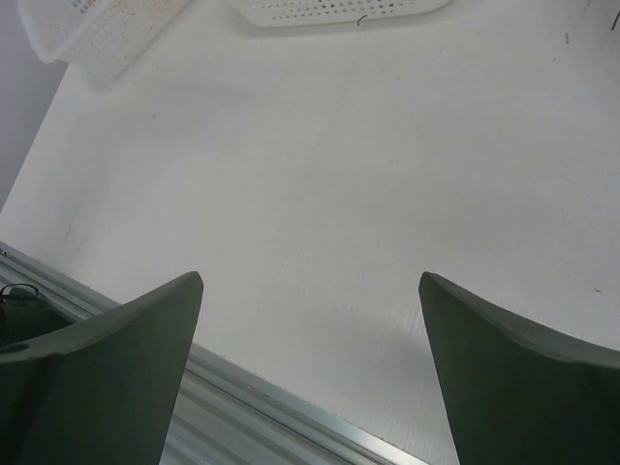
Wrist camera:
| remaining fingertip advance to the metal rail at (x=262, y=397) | 0.04m. |
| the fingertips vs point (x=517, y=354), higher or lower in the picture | Higher. |
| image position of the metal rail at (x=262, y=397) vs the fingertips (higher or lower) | Lower. |
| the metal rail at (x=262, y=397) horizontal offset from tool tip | Left 0.05m. |
